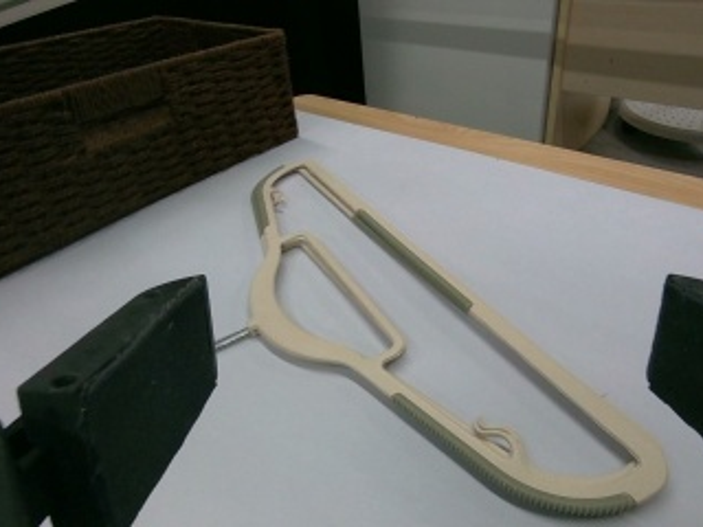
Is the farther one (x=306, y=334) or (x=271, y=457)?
(x=306, y=334)

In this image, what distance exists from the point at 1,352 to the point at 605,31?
1.467 m

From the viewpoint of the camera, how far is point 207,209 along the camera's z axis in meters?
0.462

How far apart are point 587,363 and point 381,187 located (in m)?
0.254

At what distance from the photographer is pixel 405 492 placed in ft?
0.725

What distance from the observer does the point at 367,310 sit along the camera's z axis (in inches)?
12.48

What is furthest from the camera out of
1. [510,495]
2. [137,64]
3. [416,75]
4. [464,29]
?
[416,75]

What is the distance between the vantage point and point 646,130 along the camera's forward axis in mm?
1636

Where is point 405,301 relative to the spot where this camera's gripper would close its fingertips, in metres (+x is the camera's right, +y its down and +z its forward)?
(0.020, 0.020, 0.213)

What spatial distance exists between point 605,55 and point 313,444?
4.675ft

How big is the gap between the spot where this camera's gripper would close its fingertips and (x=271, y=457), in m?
0.174

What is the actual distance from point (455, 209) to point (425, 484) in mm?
244

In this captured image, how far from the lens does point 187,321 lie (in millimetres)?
84

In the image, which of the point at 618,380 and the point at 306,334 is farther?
the point at 306,334

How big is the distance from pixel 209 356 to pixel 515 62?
155.8cm

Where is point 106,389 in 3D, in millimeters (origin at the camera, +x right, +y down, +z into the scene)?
(-32, 16, 64)

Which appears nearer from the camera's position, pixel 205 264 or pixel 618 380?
pixel 618 380

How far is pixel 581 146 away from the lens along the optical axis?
67.39 inches

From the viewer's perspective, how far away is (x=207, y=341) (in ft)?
0.297

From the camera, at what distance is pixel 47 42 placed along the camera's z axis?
1.941ft

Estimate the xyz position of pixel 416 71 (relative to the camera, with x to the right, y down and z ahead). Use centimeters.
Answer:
(22.4, -65.8, 161.8)

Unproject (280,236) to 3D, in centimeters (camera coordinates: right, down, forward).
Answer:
(-5.9, -2.3, 40.9)

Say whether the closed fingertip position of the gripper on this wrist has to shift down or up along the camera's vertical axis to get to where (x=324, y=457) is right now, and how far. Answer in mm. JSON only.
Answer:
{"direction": "down", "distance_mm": 92}

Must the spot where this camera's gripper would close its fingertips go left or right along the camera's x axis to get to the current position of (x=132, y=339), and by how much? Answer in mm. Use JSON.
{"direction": "left", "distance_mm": 49}

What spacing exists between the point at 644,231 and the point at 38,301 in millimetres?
466

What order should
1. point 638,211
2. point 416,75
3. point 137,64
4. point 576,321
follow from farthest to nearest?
point 416,75
point 137,64
point 638,211
point 576,321

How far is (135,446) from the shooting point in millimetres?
70
